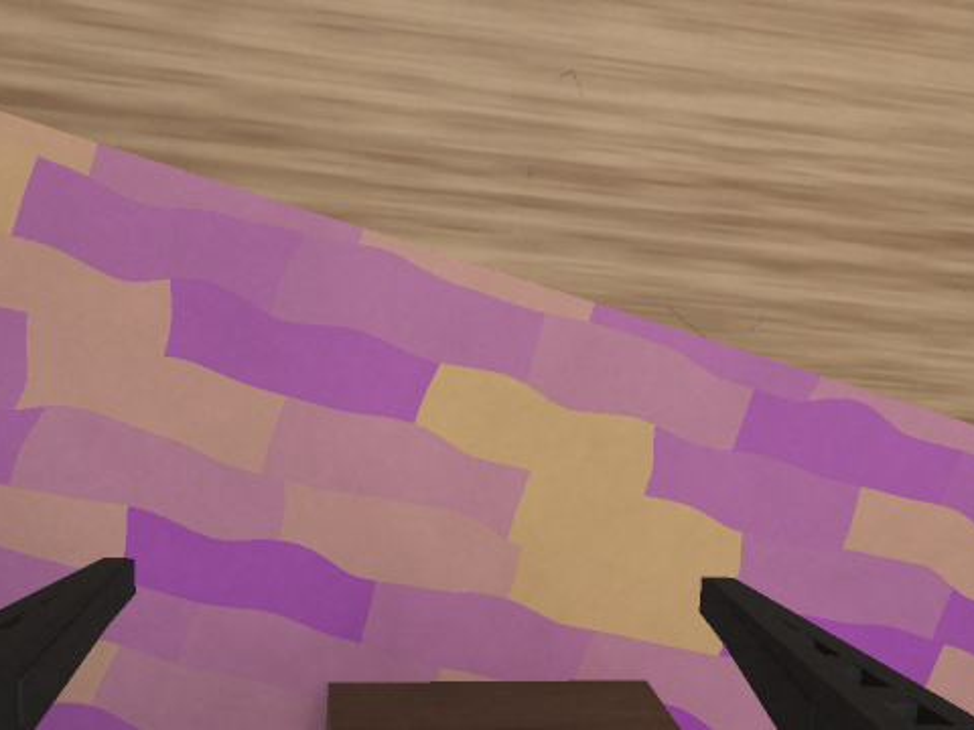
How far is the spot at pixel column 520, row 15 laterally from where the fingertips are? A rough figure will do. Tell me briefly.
2 cm to the right or so.
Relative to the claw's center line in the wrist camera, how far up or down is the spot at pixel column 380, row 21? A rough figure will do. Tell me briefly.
A correction of 10 cm up.
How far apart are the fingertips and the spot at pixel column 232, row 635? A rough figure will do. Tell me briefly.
10 cm.
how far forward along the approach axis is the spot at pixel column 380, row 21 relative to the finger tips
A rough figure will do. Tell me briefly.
Approx. 7 cm.
